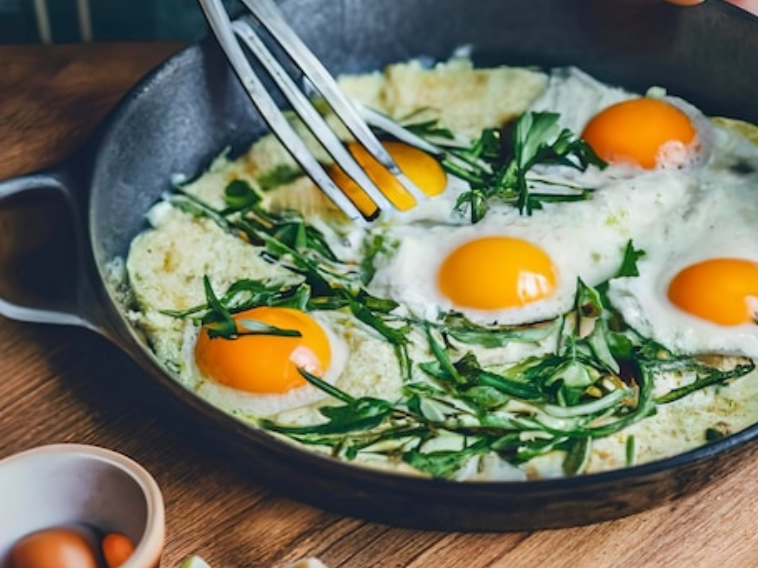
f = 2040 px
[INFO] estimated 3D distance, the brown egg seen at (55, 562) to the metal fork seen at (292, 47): 23.4 cm
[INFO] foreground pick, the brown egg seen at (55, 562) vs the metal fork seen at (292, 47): the brown egg
